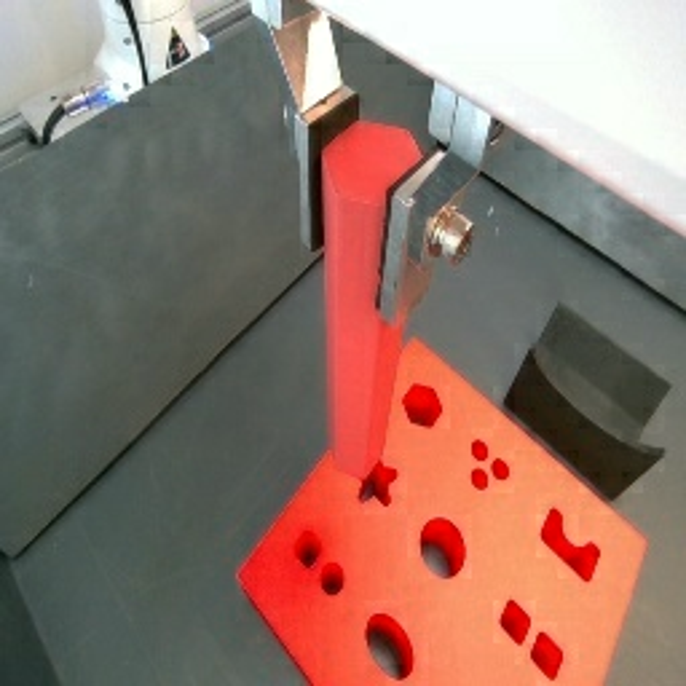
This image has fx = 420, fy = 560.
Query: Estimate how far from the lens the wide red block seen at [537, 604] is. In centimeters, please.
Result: approximately 30.3 cm
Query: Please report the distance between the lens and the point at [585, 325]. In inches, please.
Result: approximately 17.4 in
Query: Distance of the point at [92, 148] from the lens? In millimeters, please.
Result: approximately 367 mm
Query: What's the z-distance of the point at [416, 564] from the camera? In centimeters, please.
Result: approximately 31.5 cm
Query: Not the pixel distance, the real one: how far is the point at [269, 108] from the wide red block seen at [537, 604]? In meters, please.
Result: approximately 0.440 m
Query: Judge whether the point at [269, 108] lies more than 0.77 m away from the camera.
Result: no
